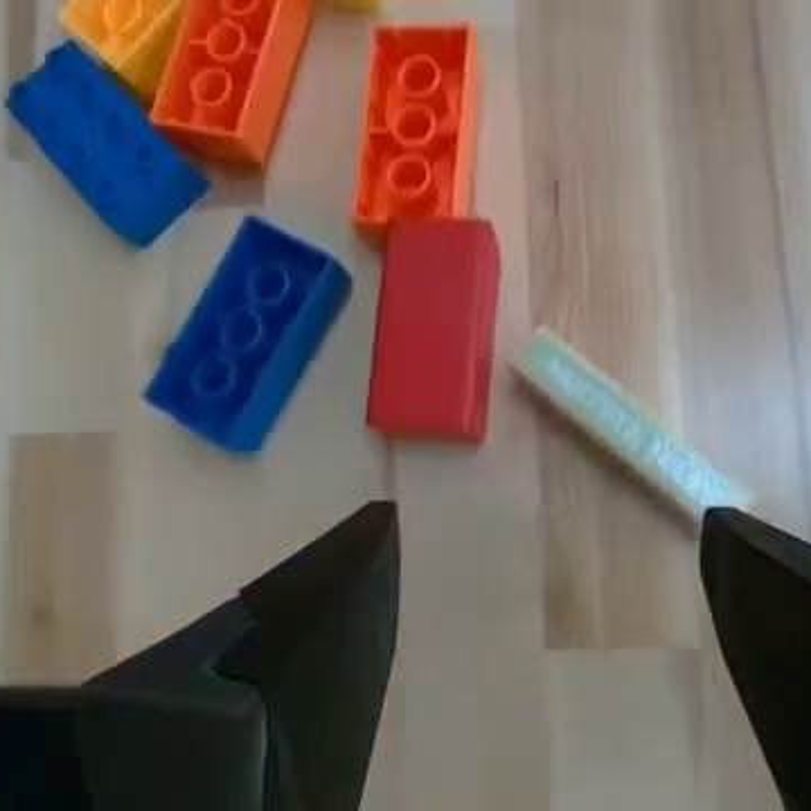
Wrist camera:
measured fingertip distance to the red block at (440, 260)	11.4 cm
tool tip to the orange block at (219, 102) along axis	14.9 cm
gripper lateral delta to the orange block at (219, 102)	left 9.4 cm
